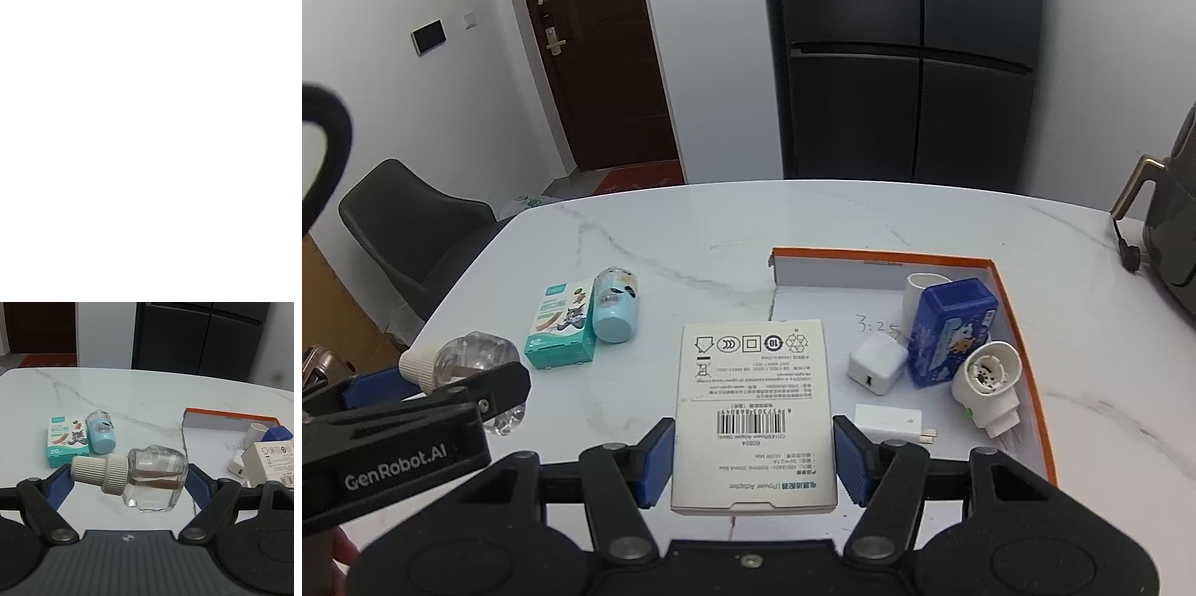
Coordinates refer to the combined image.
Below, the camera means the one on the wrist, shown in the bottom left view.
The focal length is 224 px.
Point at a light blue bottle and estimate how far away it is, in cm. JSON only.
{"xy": [100, 434], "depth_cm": 37.0}
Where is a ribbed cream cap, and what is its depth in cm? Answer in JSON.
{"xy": [100, 472], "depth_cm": 12.7}
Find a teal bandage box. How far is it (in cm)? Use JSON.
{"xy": [68, 442], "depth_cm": 36.4}
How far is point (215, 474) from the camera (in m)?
0.37
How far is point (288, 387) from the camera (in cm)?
108.0
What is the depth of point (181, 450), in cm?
41.1
